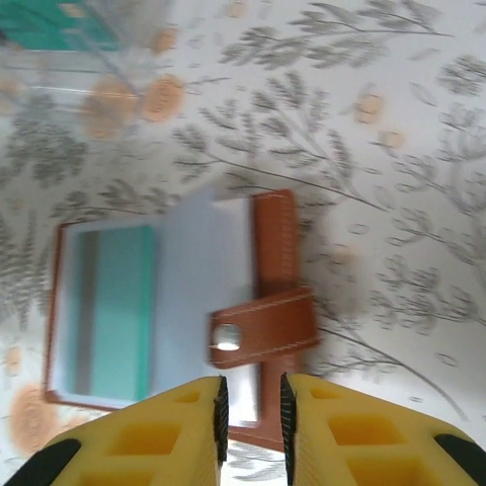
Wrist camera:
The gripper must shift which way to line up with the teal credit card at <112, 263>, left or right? left
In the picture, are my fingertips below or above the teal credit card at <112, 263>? below
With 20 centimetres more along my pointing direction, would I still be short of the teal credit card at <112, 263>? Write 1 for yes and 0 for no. 0
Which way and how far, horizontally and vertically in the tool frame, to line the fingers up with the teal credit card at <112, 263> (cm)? left: 7.3 centimetres, down: 2.7 centimetres
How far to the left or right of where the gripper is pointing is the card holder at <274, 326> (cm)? right: 0.8 centimetres
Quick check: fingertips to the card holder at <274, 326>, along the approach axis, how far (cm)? 4.7 centimetres
